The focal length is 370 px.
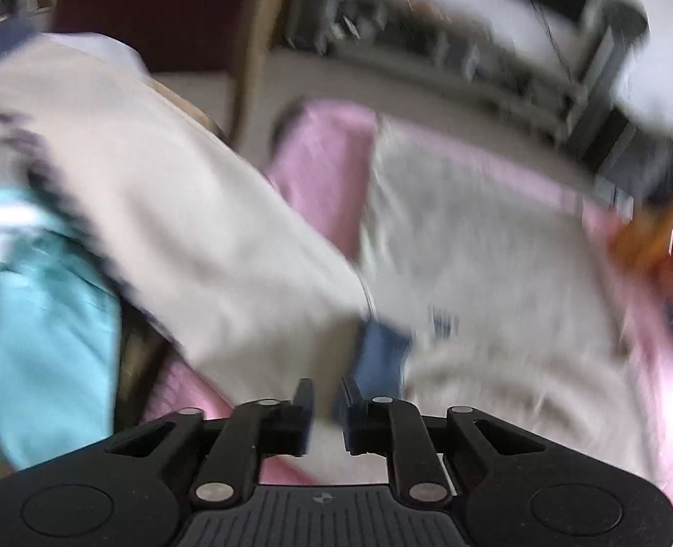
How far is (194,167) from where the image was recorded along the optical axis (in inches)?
8.52

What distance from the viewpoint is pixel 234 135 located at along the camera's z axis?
1.302 feet

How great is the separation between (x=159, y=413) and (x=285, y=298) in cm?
11.6

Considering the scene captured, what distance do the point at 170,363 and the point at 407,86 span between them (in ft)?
7.213

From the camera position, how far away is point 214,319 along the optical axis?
9.04 inches

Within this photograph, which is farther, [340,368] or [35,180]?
[340,368]

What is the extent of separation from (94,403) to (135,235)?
0.104 metres

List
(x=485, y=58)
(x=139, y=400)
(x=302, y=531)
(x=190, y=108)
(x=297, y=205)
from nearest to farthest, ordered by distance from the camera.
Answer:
1. (x=302, y=531)
2. (x=139, y=400)
3. (x=190, y=108)
4. (x=297, y=205)
5. (x=485, y=58)

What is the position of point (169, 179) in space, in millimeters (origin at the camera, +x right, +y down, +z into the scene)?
(-100, -58, 200)

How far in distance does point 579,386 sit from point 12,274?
0.466 meters

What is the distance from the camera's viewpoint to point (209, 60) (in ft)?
1.173

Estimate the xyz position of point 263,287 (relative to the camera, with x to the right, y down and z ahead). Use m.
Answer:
(-0.049, 0.009, 0.242)

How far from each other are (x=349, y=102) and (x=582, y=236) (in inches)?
52.84

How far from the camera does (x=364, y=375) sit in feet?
0.788

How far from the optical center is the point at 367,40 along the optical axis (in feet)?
6.339

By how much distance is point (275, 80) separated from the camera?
1.592m

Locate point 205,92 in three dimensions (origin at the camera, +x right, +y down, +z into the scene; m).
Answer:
(-0.152, -0.218, 0.377)

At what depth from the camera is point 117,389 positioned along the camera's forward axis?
20.0 cm

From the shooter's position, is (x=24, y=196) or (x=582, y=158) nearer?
(x=24, y=196)

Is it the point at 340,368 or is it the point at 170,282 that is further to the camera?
the point at 340,368

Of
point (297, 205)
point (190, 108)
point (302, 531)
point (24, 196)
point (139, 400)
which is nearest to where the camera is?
point (302, 531)

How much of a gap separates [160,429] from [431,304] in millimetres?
264

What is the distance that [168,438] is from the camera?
0.240ft
